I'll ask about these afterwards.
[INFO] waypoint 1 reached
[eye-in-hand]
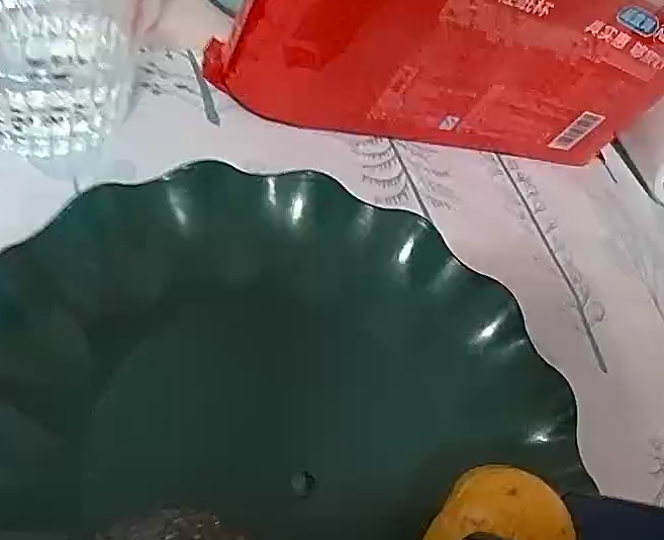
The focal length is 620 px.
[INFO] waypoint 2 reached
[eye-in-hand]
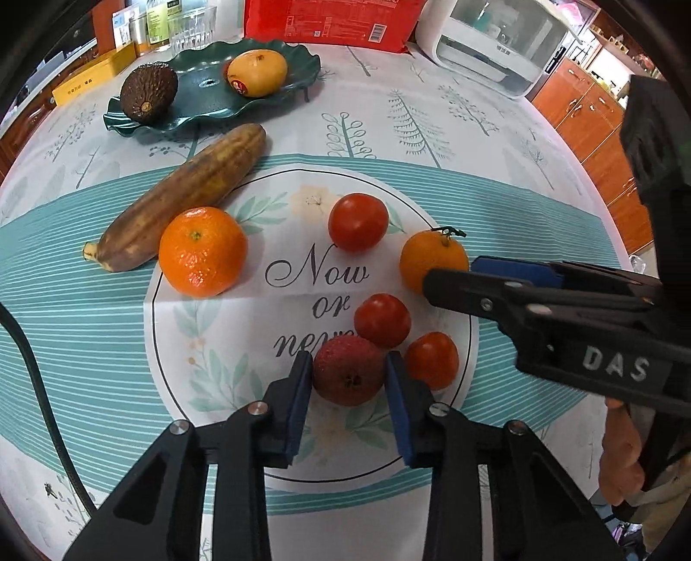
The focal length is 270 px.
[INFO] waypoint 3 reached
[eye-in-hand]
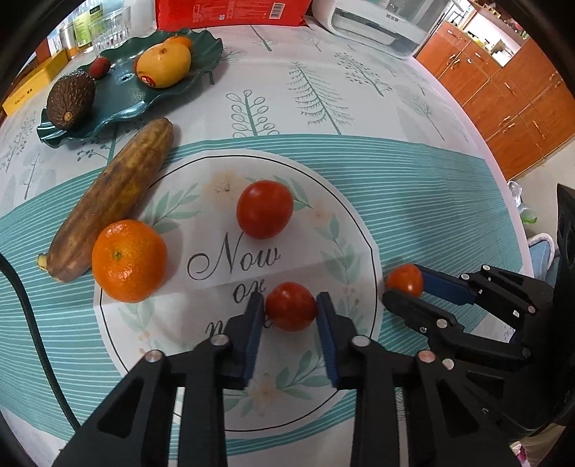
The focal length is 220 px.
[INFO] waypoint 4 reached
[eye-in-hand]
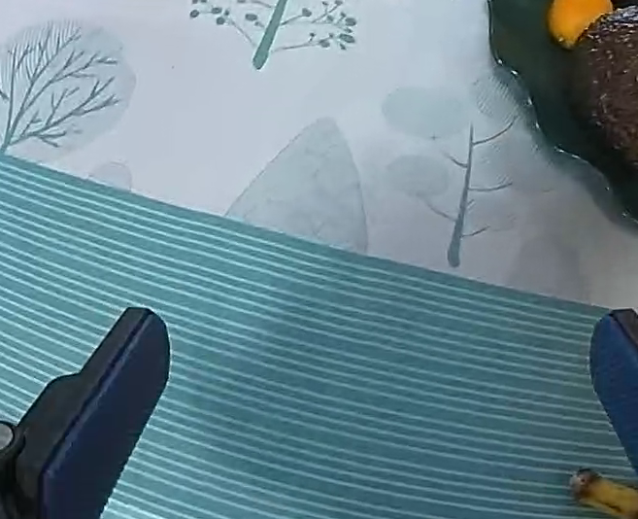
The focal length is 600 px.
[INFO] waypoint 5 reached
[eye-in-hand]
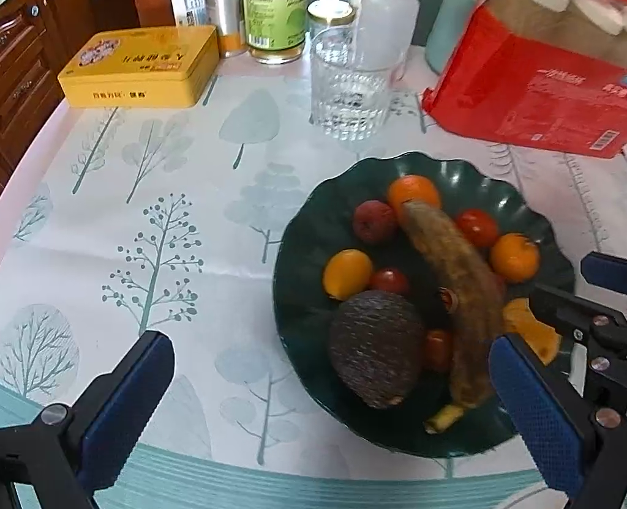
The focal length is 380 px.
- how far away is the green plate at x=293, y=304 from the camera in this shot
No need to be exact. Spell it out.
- twenty-five centimetres
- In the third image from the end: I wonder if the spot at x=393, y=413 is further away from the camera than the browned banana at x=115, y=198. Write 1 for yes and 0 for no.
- 0
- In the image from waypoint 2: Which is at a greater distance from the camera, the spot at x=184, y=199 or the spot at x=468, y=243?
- the spot at x=468, y=243
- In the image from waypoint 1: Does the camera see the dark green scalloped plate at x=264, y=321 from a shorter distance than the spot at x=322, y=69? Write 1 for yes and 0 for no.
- 1
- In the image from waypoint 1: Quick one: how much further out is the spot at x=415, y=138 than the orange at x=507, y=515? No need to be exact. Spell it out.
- eighteen centimetres
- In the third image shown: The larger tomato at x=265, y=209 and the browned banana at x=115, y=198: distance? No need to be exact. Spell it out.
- nine centimetres
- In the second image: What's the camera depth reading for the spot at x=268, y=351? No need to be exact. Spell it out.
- thirteen centimetres
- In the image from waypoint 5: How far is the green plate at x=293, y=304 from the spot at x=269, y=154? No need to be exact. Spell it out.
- sixteen centimetres
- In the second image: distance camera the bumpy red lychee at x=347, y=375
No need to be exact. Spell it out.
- eleven centimetres
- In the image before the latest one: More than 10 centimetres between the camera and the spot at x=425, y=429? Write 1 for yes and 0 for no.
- 1
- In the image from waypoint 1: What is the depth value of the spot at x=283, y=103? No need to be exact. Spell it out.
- thirty-one centimetres
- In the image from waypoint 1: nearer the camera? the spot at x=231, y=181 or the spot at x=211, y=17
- the spot at x=231, y=181
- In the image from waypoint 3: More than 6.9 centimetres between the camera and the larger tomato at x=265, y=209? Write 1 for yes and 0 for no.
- 1
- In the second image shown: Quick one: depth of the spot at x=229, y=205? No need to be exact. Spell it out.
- fifteen centimetres
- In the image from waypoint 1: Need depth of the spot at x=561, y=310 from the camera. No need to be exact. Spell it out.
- thirty-two centimetres
